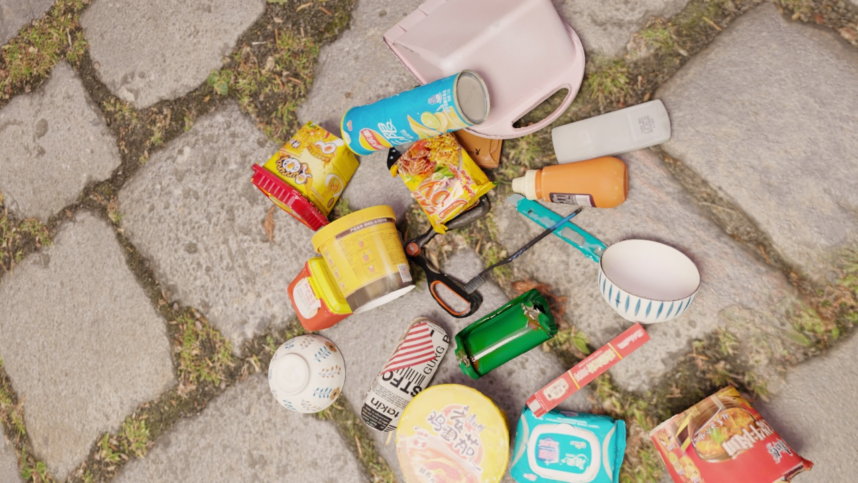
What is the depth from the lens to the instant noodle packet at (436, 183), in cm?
84.6
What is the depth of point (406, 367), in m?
0.80
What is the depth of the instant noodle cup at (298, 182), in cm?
90.4
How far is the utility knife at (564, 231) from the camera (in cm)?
82.4
